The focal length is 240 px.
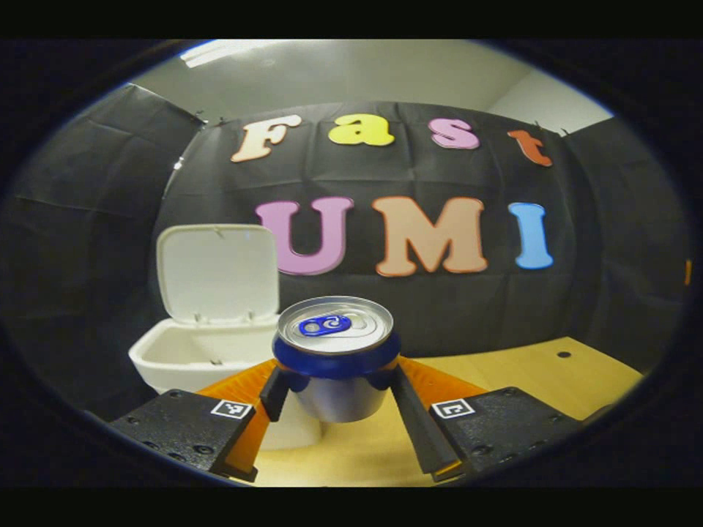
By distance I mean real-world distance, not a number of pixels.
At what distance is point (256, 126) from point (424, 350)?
47.09 inches

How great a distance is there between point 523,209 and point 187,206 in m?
1.22

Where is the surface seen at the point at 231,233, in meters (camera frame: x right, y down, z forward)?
(-0.181, -0.051, 0.311)

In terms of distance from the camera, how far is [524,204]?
0.60 m

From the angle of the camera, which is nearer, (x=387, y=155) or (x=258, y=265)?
(x=258, y=265)

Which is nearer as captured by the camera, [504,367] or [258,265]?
[258,265]

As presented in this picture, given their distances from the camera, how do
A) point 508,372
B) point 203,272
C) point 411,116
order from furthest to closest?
point 411,116, point 508,372, point 203,272

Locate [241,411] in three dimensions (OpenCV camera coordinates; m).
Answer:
(-0.042, 0.065, 0.064)

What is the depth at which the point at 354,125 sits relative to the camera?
72.8 cm

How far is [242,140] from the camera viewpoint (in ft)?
2.50

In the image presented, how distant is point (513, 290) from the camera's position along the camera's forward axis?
2.008 feet

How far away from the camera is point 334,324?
11.7 cm

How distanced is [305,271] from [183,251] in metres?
0.43

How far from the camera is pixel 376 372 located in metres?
0.10

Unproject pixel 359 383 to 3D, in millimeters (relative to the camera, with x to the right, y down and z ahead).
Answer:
(4, 67, 99)

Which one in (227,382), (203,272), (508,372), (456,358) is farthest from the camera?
(456,358)

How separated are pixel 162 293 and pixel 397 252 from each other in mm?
580

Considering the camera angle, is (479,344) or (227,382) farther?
(479,344)

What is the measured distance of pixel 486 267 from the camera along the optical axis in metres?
0.62

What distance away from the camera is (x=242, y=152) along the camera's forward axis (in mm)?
746

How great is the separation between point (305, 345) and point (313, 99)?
119.9 centimetres

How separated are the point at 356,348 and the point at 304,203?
2.152ft

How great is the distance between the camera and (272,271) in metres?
0.35
